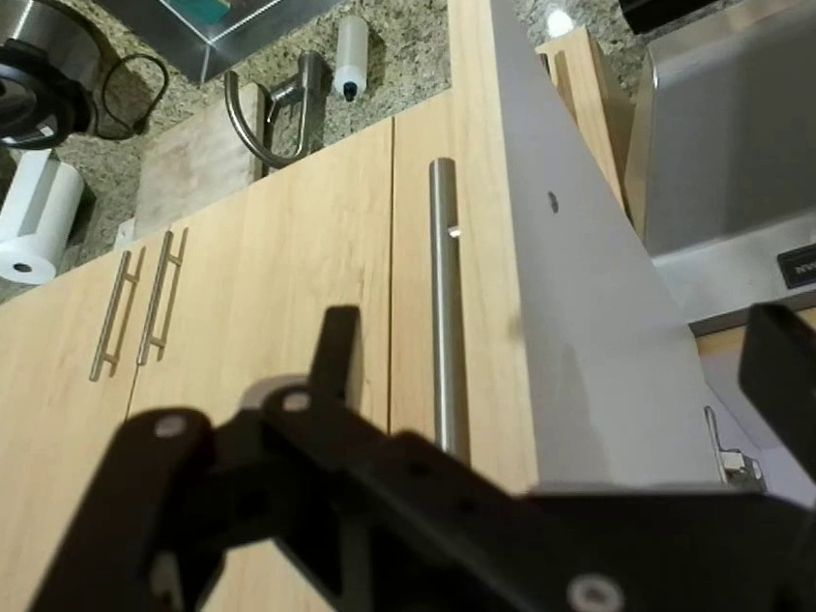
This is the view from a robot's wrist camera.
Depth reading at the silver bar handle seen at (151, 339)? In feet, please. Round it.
3

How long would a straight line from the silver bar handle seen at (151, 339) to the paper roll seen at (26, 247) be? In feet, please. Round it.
3

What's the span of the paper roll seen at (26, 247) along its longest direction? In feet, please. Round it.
1

